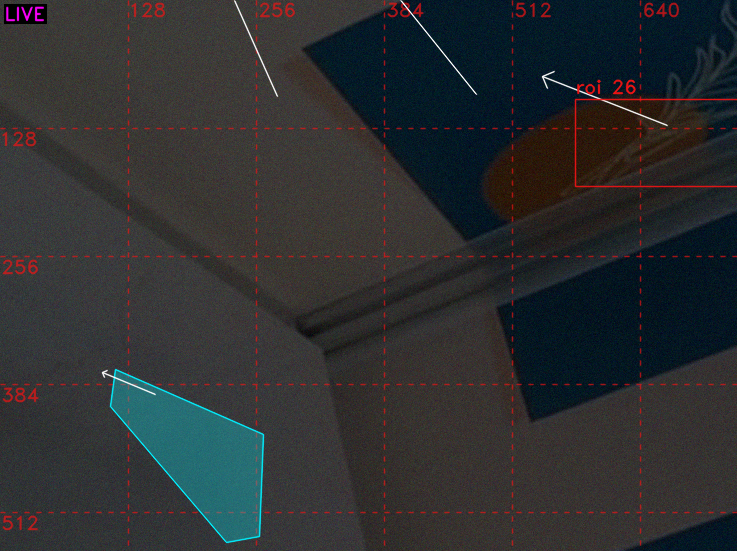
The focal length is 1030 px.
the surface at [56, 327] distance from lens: 48.8 centimeters
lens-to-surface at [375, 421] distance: 78.3 centimeters
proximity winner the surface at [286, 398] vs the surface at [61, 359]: the surface at [61, 359]
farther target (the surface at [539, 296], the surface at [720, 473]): the surface at [539, 296]
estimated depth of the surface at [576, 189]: 74.4 centimeters
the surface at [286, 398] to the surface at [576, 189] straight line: 25.7 centimeters
